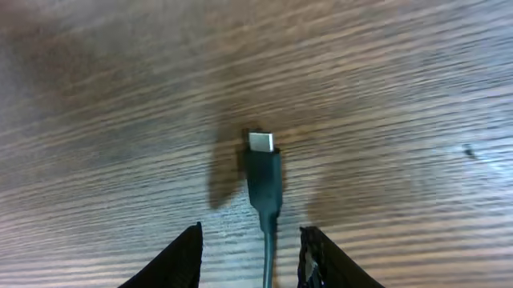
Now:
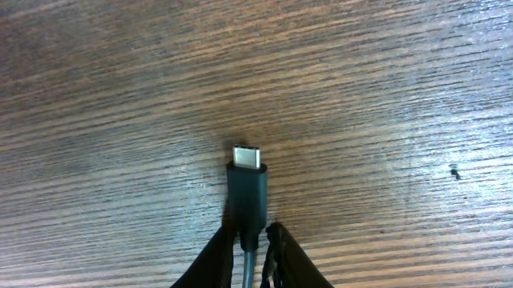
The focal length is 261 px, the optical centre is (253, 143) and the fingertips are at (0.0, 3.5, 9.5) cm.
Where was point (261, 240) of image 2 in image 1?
[280, 224]
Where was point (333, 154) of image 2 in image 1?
[345, 138]
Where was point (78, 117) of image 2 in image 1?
[122, 111]
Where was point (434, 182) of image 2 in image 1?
[448, 162]
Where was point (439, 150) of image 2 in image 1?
[451, 130]
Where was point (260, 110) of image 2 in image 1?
[275, 99]
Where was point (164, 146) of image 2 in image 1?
[192, 134]
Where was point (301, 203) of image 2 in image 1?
[318, 186]
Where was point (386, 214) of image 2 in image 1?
[403, 196]
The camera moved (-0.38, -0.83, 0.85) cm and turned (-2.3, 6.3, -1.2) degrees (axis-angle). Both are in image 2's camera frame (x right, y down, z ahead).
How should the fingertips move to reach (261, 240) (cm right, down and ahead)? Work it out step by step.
Match in image 1: (280, 224)
Lens distortion: small
With the camera's turn undone = (280, 224) rotated by (2.3, -6.3, 1.2) degrees = (249, 213)
Shift in y = 213 - 240 = -27 px
Pixels from centre = 213 - 143 = 70 px
Depth = (focal length * move down - pixels from centre * move ahead) / shift = (261 * (-0.83) - 70 * 0.85) / (-27) = (-216.63 - 59.5) / (-27) = -276.13 / (-27) = 10.2 cm
Right of the camera = (x - centre x) * depth / focal length = (261 - 253) * 10.2 / 261 = 0.3 cm
Down from the camera = (y - centre y) * depth / focal length = (240 - 143) * 10.2 / 261 = 3.8 cm
From the fingertips = (right, down, depth) - fingertips = (0.3, 3.8, 10.2) - (0.0, 3.5, 9.5) = (0.3, 0.3, 0.7) cm
Between the fingers? maybe
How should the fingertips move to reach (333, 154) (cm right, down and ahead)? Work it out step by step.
Match in image 1: (345, 138)
Lens distortion: small
With the camera's turn undone = (345, 138) rotated by (2.3, -6.3, 1.2) degrees = (314, 129)
Shift in y = 129 - 154 = -25 px
Pixels from centre = 129 - 143 = -14 px
Depth = (focal length * move down - pixels from centre * move ahead) / shift = (261 * (-0.83) - (-14) * 0.85) / (-25) = (-216.63 - (-11.9)) / (-25) = -204.73 / (-25) = 8.2 cm
Right of the camera = (x - centre x) * depth / focal length = (333 - 253) * 8.2 / 261 = 2.5 cm
Down from the camera = (y - centre y) * depth / focal length = (154 - 143) * 8.2 / 261 = 0.3 cm
From the fingertips = (right, down, depth) - fingertips = (2.5, 0.3, 8.2) - (0.0, 3.5, 9.5) = (2.5, -3.2, -1.3) cm
Between the fingers? no
